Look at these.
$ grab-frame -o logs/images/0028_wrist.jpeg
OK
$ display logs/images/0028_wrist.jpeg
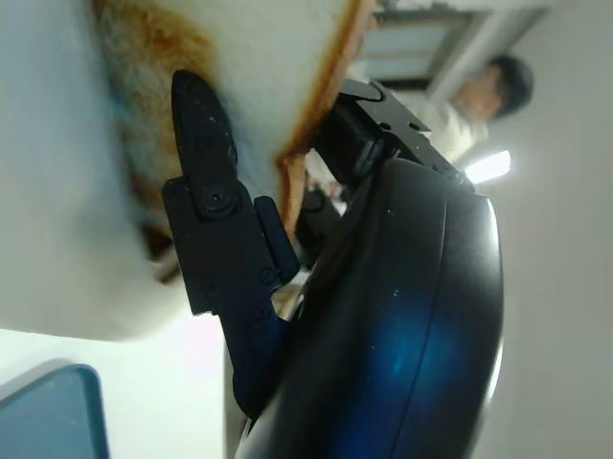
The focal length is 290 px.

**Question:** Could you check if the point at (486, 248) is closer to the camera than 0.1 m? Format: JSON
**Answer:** {"result": true}

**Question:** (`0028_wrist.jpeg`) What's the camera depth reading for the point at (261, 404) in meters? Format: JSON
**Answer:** {"result_m": 0.06}

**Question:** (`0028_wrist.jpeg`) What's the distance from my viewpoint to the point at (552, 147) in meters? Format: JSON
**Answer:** {"result_m": 2.15}

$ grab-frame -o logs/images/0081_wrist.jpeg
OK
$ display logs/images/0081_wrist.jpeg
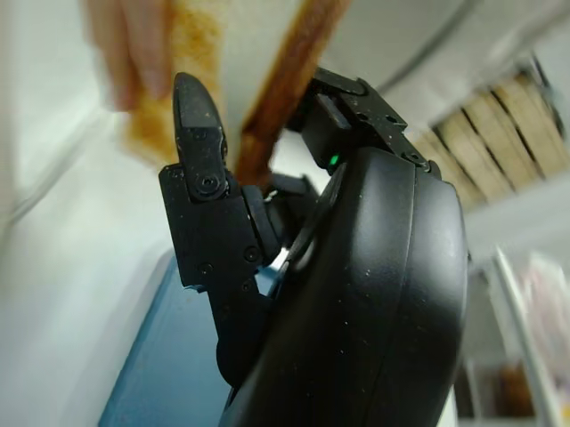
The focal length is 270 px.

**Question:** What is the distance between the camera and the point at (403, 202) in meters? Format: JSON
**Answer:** {"result_m": 0.07}

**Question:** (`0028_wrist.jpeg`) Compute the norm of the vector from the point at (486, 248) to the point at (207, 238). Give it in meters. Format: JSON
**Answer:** {"result_m": 0.07}

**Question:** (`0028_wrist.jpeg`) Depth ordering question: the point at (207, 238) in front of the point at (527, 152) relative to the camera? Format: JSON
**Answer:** {"result": true}

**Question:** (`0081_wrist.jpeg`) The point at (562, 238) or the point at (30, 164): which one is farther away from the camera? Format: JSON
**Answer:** {"result": "point at (562, 238)"}

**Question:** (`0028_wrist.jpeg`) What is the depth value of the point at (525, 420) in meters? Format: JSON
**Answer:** {"result_m": 2.15}

